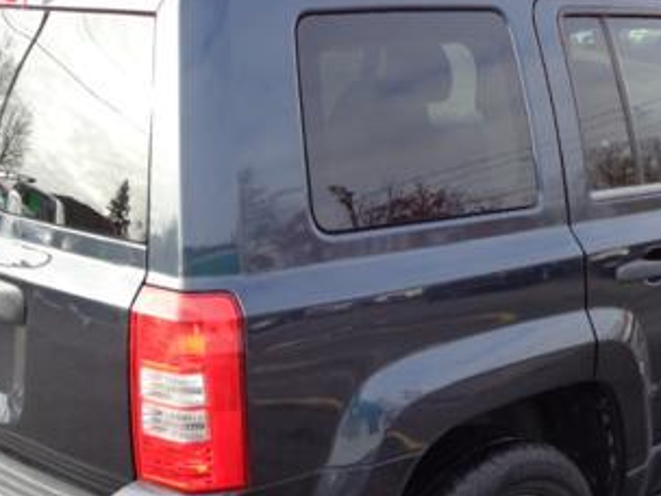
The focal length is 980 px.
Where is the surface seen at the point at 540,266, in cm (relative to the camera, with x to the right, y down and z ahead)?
(49, 4, 228)

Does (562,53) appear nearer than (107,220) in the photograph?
No

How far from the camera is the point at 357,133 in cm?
209

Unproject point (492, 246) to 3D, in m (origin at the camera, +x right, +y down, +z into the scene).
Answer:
(0.37, 0.00, 2.22)

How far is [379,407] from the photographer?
200cm

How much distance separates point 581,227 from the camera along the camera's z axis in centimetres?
240

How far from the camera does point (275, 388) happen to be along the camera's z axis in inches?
74.5

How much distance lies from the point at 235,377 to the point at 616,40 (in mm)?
1451

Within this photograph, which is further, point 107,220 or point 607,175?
point 607,175

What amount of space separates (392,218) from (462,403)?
432 millimetres

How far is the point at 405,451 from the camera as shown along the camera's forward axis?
2.04 meters

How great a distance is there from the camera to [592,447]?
8.55 feet

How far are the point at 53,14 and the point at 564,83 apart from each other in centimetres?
120

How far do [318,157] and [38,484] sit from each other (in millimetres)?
950

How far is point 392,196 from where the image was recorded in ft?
6.92

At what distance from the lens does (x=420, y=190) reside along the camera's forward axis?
2157mm

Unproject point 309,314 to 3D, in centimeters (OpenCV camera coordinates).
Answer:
(-4, 13, 192)

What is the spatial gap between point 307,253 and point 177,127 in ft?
1.12

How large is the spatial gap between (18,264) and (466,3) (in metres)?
1.16

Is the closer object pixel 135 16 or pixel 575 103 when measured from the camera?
pixel 135 16

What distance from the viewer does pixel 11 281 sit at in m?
2.16
